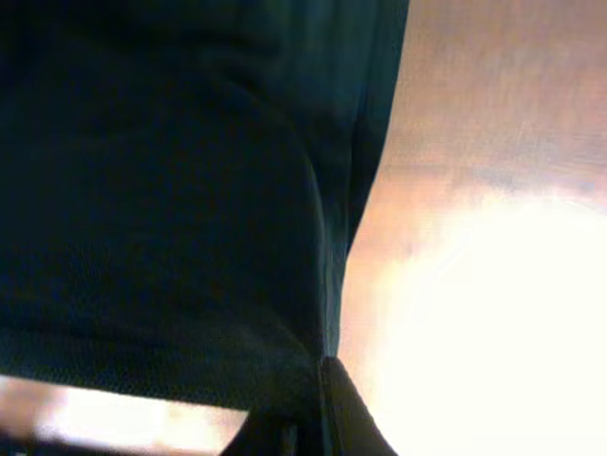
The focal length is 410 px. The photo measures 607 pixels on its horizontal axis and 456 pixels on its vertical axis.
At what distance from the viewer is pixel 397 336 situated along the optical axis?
0.362m

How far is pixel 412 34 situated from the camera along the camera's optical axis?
0.290m

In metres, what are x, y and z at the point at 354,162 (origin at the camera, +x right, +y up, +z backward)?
(0.040, 0.051, -0.321)

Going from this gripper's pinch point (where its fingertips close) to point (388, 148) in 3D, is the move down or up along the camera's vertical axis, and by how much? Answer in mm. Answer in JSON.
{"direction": "up", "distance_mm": 96}

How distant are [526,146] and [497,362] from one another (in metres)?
0.184

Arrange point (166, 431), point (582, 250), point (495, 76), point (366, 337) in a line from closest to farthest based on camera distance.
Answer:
point (495, 76)
point (582, 250)
point (366, 337)
point (166, 431)

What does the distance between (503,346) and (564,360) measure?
0.050 meters

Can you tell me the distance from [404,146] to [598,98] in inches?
5.31

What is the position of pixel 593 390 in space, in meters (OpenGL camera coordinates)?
(0.246, -0.138, -0.342)

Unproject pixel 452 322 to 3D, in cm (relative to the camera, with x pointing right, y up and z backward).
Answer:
(12.7, -8.0, -34.8)

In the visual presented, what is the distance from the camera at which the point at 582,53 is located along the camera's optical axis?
274mm

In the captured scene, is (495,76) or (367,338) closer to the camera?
(495,76)

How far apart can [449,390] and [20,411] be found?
0.488 m

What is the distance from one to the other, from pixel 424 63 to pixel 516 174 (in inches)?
4.21

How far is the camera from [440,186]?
317mm

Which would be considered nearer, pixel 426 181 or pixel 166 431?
pixel 426 181

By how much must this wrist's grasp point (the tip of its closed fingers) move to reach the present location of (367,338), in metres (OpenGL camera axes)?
(0.057, -0.065, -0.274)

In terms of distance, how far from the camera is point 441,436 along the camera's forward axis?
1.258ft

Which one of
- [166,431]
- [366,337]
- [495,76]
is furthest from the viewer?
[166,431]

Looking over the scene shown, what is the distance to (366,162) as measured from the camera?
32.1 centimetres

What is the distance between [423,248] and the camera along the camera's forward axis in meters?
0.335

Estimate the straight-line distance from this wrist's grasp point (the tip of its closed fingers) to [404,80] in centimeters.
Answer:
26.1

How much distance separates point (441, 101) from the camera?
300 millimetres

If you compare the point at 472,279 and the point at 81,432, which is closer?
the point at 472,279

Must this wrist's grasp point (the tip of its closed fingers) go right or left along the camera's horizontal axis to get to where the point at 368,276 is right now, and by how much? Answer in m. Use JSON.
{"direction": "right", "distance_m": 0.055}

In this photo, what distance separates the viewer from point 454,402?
371mm
